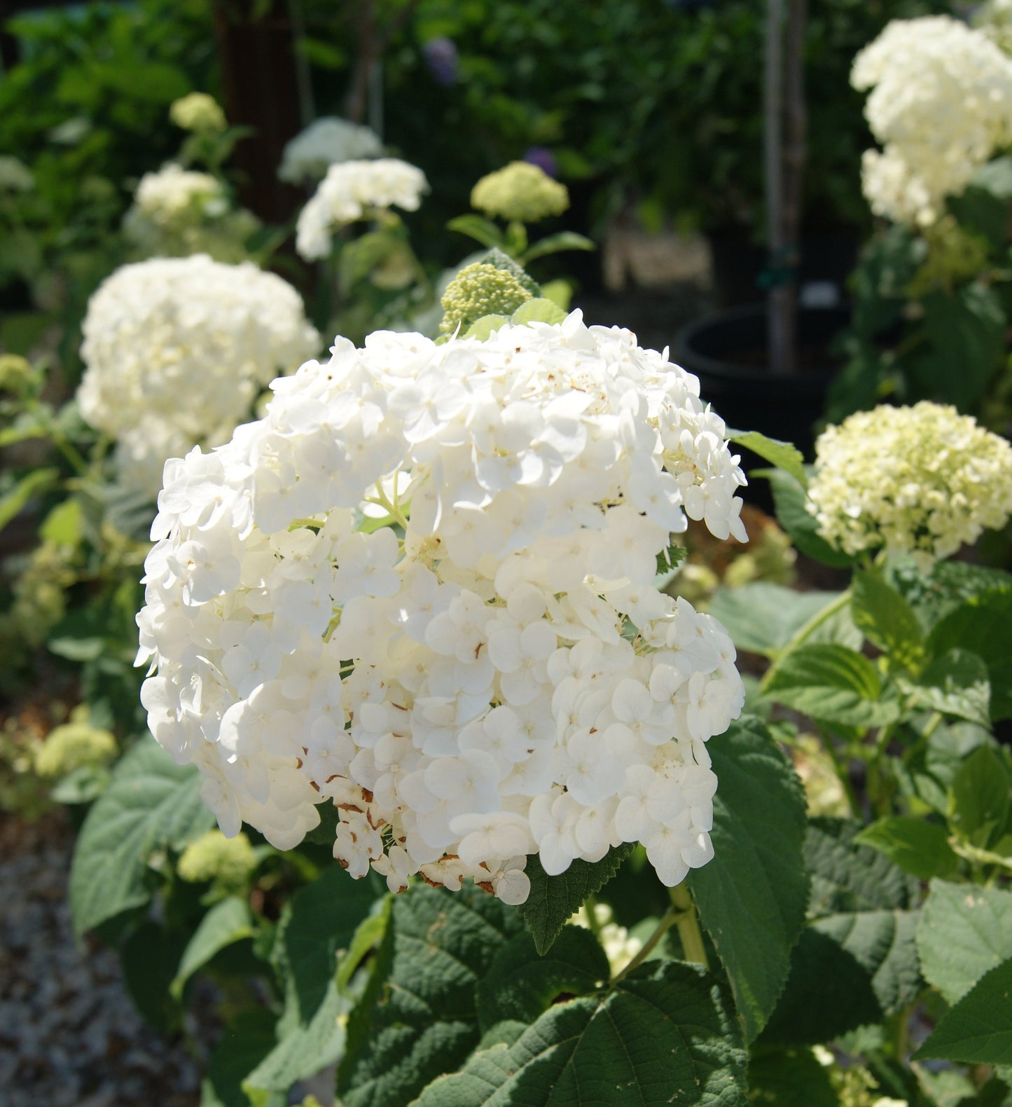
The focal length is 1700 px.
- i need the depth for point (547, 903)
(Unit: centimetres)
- 56.4 centimetres.
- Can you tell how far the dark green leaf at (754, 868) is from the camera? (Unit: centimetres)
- 61.9 centimetres.
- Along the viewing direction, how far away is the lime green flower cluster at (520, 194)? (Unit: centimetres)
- 94.4 centimetres.
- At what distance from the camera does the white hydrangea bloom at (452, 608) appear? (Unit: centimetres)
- 53.9 centimetres.
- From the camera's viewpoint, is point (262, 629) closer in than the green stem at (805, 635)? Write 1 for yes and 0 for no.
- 1
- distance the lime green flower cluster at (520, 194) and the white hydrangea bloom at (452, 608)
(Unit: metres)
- 0.460 metres.
